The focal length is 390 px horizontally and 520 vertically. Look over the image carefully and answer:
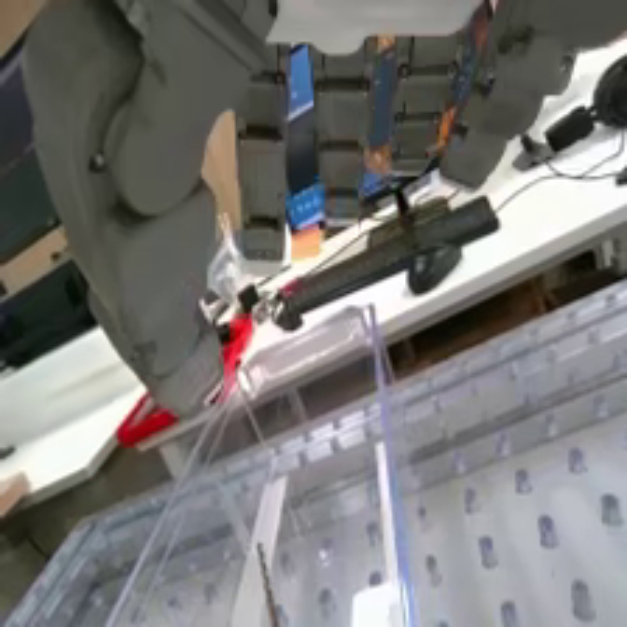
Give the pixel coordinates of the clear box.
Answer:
(376, 351)

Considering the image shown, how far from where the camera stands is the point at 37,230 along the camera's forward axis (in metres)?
1.062

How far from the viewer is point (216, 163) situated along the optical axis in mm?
2621

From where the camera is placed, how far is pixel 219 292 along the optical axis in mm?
1021

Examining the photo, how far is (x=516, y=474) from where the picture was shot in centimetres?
18.9

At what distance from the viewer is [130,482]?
711mm

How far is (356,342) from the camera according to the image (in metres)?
0.245

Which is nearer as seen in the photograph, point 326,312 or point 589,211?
point 589,211

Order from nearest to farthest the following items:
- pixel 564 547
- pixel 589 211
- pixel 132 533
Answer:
pixel 564 547, pixel 132 533, pixel 589 211

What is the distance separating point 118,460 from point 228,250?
0.479m

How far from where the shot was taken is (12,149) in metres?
1.041

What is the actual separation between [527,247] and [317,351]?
0.421 meters

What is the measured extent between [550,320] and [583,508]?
0.132 m

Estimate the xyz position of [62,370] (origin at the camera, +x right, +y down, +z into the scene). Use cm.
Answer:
(-63.9, 11.1, 95.5)

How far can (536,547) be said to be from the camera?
0.158 meters

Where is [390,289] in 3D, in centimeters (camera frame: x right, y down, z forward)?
(12.4, -2.9, 65.7)

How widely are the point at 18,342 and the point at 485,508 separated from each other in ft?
3.864

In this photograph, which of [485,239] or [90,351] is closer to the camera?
[485,239]
